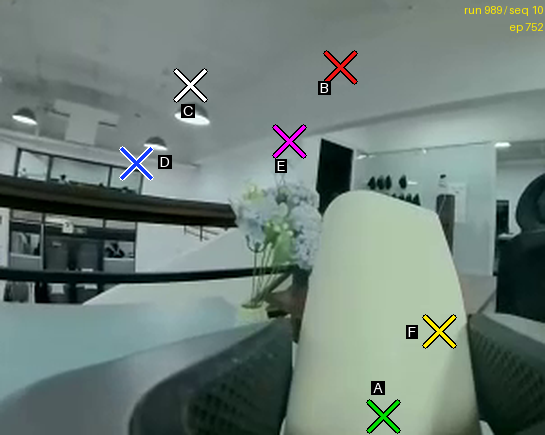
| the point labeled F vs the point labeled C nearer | The point labeled F. |
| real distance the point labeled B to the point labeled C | 2.79 metres. |
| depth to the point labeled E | 4.02 metres. |
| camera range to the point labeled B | 2.96 metres. |
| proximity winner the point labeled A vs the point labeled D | The point labeled A. |
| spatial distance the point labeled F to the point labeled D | 6.84 metres. |
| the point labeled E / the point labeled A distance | 4.14 metres. |
